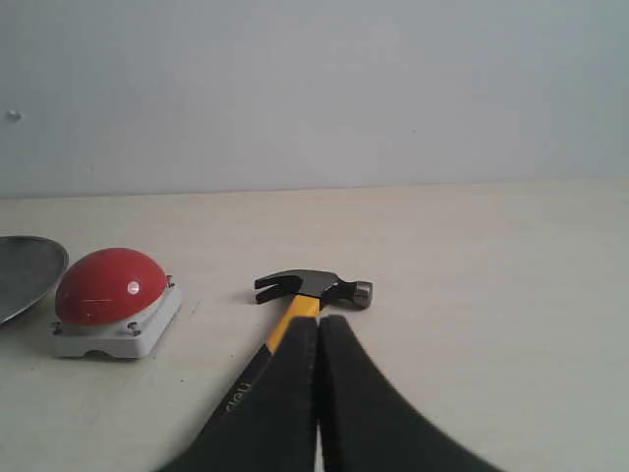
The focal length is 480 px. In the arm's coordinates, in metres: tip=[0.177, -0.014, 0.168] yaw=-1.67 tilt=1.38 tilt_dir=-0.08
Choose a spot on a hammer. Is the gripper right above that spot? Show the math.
Hammer: pixel (313, 287)
Where the gripper would land: below the picture
Offset right in the picture ≈ -0.009 m
Offset up in the picture ≈ 0.262 m
Picture right, in the arm's axes = (cos(yaw), sin(yaw)) = (cos(-1.67), sin(-1.67)) = (-0.099, -0.995)
Picture up, in the arm's axes = (-sin(yaw), cos(yaw)) = (0.995, -0.099)
Move = offset right * picture right + offset up * picture up = -0.009 * (-0.099, -0.995) + 0.262 * (0.995, -0.099) = (0.262, -0.017) m
New position = tip + move = (0.177, -0.014) + (0.262, -0.017) = (0.439, -0.031) m
Distance to move = sqrt(0.262^2 + (-0.017)^2) = 0.263 m
Lined up (within 0.02 m)? 0.263 >= 0.02, so no
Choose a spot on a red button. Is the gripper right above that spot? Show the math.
Red button: pixel (109, 285)
Where the gripper would land: below the picture
Offset right in the picture ≈ -0.176 m
Offset up in the picture ≈ 0.229 m
Picture right, in the arm's axes = (cos(yaw), sin(yaw)) = (cos(-1.67), sin(-1.67)) = (-0.099, -0.995)
Picture up, in the arm's axes = (-sin(yaw), cos(yaw)) = (0.995, -0.099)
Move = offset right * picture right + offset up * picture up = -0.176 * (-0.099, -0.995) + 0.229 * (0.995, -0.099) = (0.245, 0.152) m
New position = tip + move = (0.177, -0.014) + (0.245, 0.152) = (0.422, 0.138) m
Distance to move = sqrt(0.245^2 + 0.152^2) = 0.288 m
Lined up (within 0.02 m)? 0.288 >= 0.02, so no
